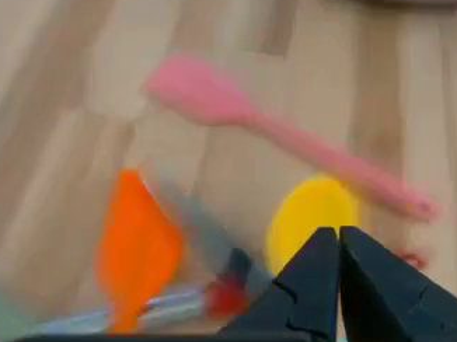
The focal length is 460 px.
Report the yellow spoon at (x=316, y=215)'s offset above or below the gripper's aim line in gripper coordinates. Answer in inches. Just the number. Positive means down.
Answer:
2
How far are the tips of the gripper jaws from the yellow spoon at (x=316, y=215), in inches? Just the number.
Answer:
5
